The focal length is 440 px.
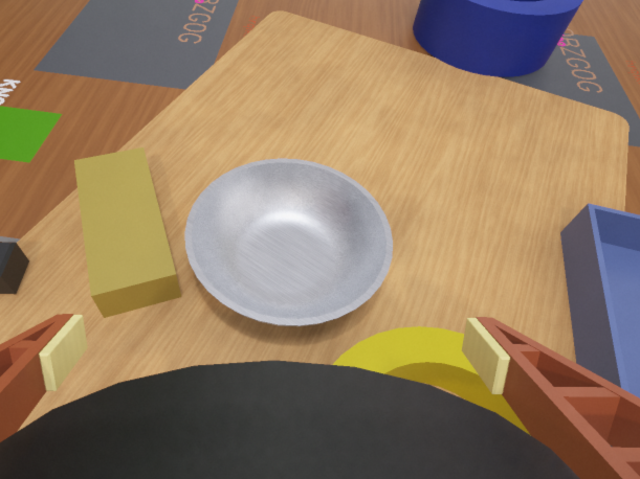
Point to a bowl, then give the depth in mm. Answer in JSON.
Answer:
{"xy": [288, 242], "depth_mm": 233}

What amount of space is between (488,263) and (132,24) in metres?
0.325

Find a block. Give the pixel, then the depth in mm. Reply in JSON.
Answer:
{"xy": [124, 233], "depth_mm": 202}

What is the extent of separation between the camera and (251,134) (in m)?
0.286

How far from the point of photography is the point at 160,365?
0.619 feet

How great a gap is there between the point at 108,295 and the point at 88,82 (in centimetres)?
19.3

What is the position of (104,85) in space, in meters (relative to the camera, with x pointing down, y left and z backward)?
(-0.110, 0.153, -0.300)

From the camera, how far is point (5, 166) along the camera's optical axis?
0.245 meters

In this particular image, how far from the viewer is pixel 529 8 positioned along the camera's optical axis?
325 millimetres

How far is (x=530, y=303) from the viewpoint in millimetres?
235

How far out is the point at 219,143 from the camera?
0.277m

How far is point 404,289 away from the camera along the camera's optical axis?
0.230 m

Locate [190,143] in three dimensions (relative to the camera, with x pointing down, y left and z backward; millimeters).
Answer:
(-61, 83, -273)

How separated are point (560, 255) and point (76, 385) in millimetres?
252

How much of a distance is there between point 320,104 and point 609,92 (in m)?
0.227

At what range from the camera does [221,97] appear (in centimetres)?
30.4
